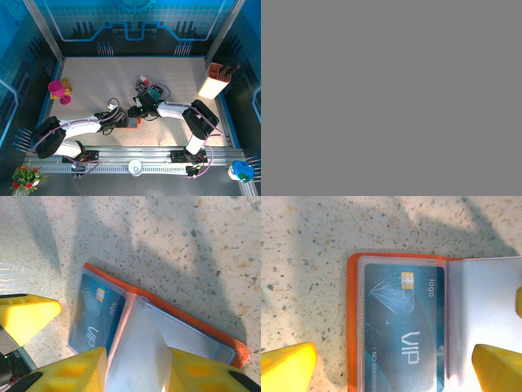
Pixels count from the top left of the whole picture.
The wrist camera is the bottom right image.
Input: How much further away from here is the spot at pixel (420, 206) than the teal VIP credit card at (402, 326)?
Output: The spot at pixel (420, 206) is farther by 0.020 m.
Input: Find the real distance, not the image one, between the teal VIP credit card at (402, 326) and the spot at pixel (507, 261).
Output: Best guess: 0.092 m.
Input: Work out how far the orange card holder at (351, 318) is from the camera's viewpoint.
Output: It's 0.102 m away.
Input: distance from camera to the spot at pixel (346, 289)?
Output: 0.110 m or so.
Input: The spot at pixel (278, 368) further away than the spot at pixel (507, 261)? Write 1 for yes and 0 for no.
Output: 0
Input: What's the depth to the spot at pixel (367, 299)?
Output: Looks like 0.096 m.
